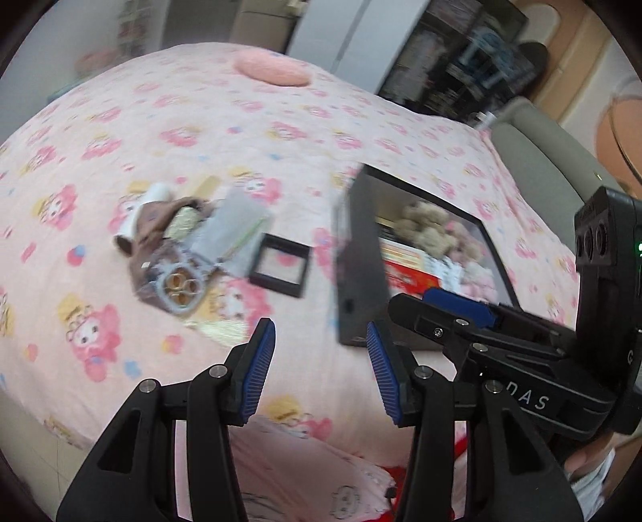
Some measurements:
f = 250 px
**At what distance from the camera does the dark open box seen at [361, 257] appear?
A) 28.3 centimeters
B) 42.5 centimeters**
A

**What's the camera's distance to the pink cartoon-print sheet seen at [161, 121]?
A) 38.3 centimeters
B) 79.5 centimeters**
A

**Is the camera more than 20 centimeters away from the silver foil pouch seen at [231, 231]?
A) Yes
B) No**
A

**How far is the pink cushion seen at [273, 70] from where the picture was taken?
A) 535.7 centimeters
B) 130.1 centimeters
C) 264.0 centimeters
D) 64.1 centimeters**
D

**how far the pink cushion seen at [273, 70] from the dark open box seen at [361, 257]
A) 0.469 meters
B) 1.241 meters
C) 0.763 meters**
C

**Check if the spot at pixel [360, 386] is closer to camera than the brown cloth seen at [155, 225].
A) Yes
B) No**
B

